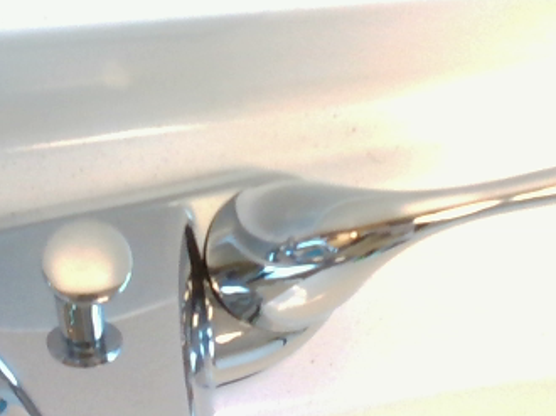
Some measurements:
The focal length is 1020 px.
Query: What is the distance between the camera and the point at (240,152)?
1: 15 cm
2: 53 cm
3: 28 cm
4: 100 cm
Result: 3
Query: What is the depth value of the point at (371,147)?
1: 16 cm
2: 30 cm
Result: 2
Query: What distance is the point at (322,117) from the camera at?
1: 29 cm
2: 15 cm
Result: 1
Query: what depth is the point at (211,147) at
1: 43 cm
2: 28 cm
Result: 2
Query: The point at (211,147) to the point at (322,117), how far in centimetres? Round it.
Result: 4 cm
